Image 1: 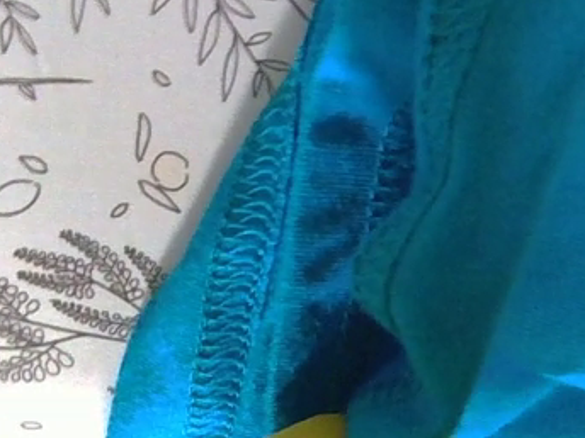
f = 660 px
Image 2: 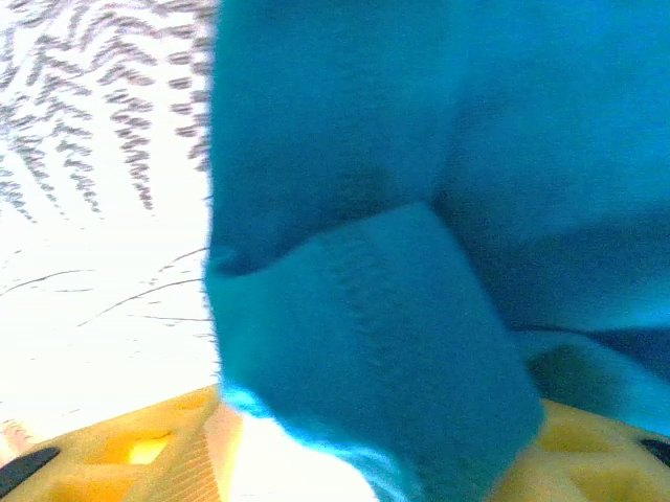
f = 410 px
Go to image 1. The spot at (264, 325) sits 10.2 cm from the camera.
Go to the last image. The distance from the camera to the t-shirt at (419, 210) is 7.8 cm.
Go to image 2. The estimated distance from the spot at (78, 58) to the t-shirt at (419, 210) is 8.8 cm.
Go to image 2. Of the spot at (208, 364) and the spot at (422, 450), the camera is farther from the spot at (208, 364).
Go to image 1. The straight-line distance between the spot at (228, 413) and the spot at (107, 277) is 2.9 cm.
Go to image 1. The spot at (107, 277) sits 10.6 cm from the camera.
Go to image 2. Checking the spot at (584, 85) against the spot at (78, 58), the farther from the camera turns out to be the spot at (78, 58).
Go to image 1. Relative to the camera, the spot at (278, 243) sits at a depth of 10.0 cm.
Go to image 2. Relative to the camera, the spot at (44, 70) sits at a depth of 10.0 cm.
